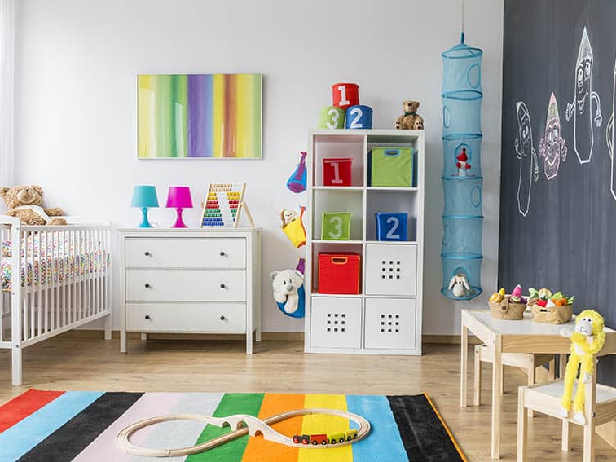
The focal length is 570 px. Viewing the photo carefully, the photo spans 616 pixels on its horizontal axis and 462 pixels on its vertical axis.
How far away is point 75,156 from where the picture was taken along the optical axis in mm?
3913

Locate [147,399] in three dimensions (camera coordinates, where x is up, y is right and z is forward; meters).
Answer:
(-0.73, -0.70, 2.50)

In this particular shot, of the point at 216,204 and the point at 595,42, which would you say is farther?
the point at 216,204

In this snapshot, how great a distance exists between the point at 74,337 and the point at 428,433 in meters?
2.71

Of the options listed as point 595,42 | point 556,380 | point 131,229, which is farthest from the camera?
point 131,229

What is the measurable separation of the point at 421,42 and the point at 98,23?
217 centimetres

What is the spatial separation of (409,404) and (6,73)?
3.33 meters

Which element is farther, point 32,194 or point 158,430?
point 32,194

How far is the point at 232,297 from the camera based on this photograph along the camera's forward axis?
345 cm

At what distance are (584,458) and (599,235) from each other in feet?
3.02

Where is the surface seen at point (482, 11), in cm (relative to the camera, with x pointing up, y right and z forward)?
(145, 115, 372)

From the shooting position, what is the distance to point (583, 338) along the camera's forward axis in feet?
5.59

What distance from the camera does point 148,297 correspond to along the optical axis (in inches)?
137

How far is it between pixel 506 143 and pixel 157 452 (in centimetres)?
279

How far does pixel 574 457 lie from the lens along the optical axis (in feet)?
6.32

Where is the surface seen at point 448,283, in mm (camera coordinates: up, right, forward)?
(-329, 886, 3569)

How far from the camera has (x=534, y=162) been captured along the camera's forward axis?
307 cm

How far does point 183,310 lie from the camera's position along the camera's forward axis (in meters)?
3.47

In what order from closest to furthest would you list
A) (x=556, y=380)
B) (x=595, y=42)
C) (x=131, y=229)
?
(x=556, y=380), (x=595, y=42), (x=131, y=229)

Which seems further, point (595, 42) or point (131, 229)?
point (131, 229)

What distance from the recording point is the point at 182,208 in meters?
3.66

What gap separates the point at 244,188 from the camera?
12.0 feet

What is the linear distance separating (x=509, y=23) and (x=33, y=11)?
3151 millimetres
